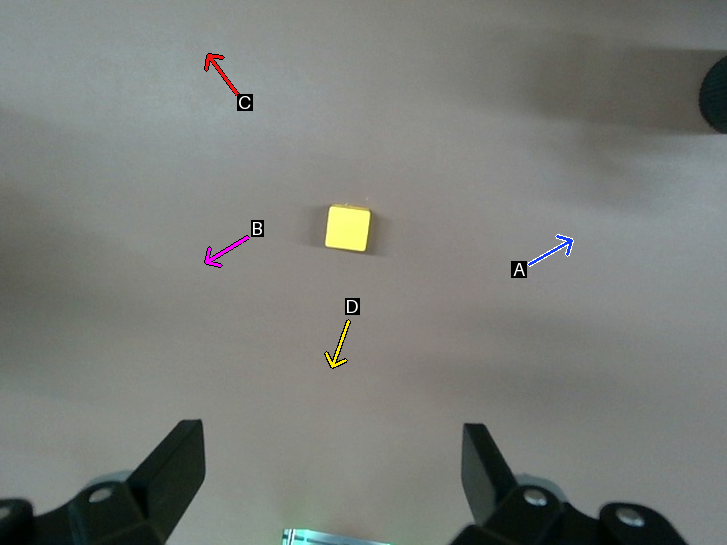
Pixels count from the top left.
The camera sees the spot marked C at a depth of 21 inches.
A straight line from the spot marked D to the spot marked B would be 9 inches long.
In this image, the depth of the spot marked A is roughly 23 inches.
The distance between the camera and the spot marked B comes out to 23 inches.
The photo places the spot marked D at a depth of 24 inches.
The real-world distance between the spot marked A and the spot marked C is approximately 20 inches.
